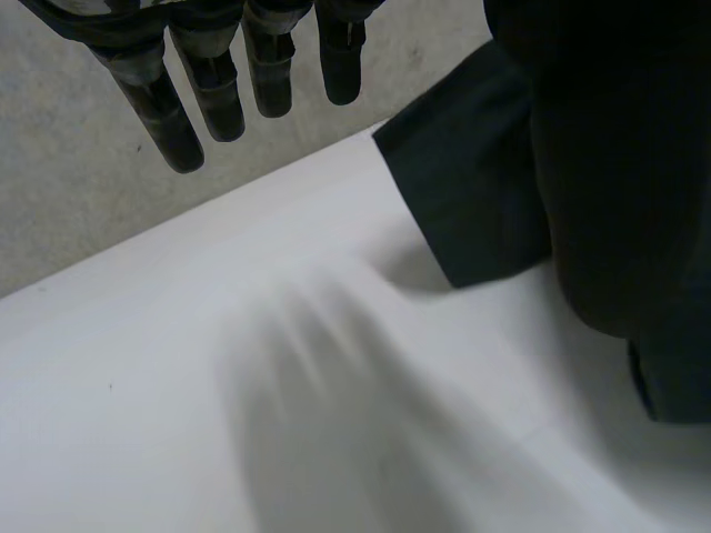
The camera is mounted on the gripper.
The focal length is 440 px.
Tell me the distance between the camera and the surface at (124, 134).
54.6cm
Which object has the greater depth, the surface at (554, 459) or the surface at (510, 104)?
The surface at (510, 104)
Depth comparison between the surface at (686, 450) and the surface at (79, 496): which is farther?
The surface at (79, 496)
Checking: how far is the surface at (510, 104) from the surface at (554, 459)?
15.6cm
